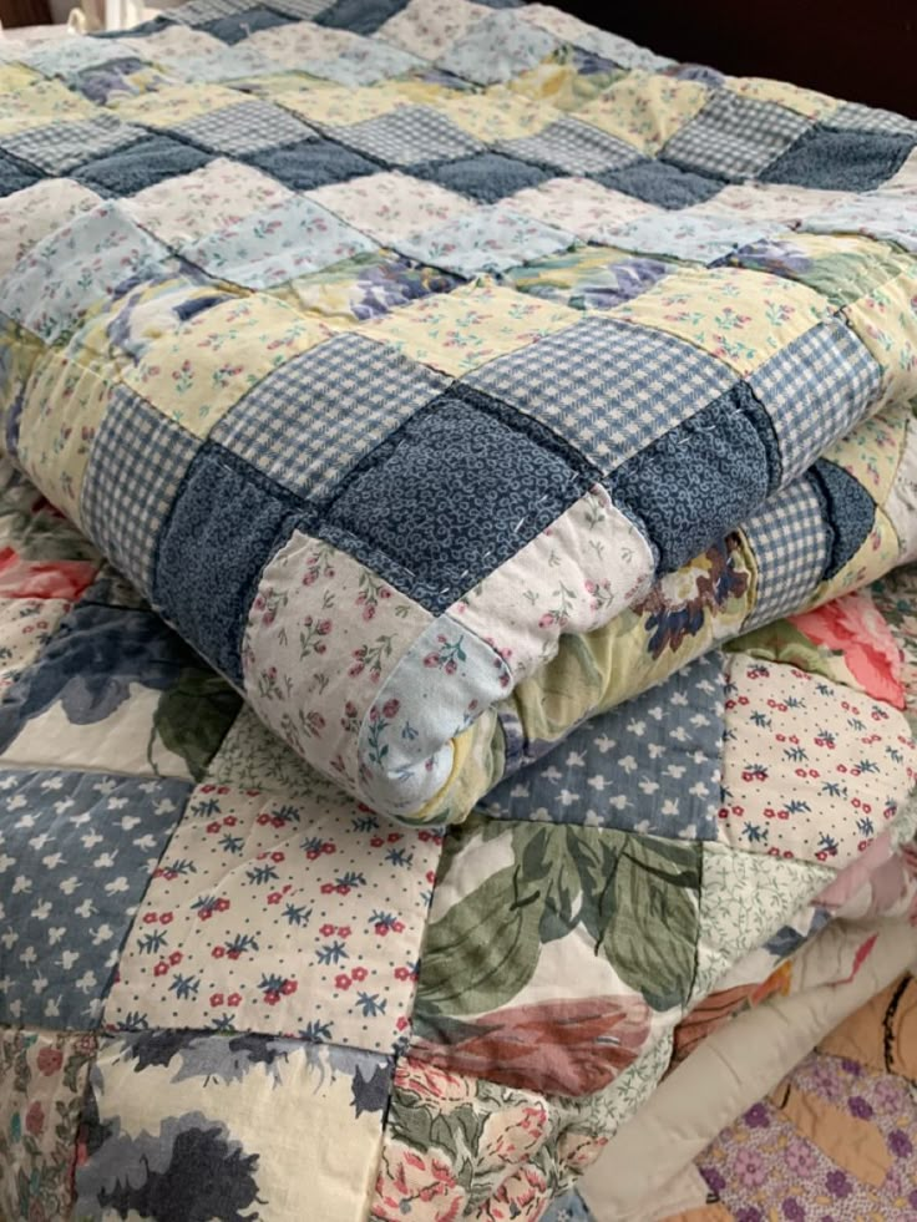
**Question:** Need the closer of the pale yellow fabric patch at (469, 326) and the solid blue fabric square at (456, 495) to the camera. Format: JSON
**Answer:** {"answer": "solid blue fabric square"}

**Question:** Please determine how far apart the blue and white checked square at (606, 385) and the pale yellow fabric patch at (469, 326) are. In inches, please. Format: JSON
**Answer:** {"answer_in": 3.6}

